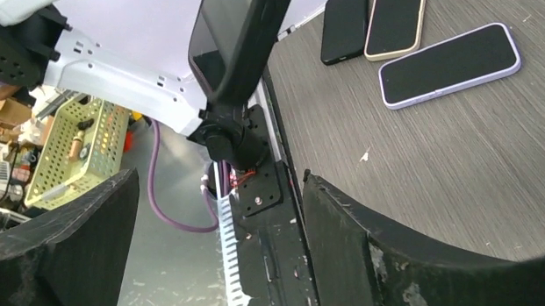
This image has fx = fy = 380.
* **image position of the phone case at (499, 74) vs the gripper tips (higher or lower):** Higher.
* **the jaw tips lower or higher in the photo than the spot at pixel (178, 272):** Higher.
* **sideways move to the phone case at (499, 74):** Right: 31.1cm.
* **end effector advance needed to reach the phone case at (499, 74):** 24.2cm.
